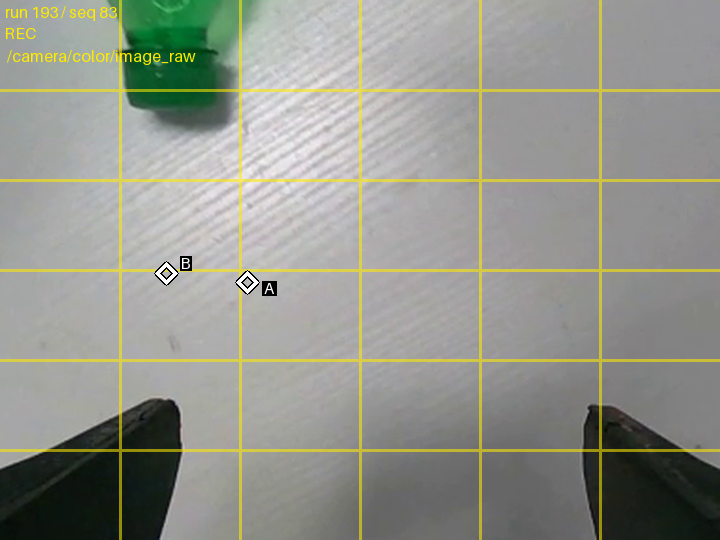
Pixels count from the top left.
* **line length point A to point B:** 1.2 inches.
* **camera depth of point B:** 10.7 inches.
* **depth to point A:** 10.6 inches.
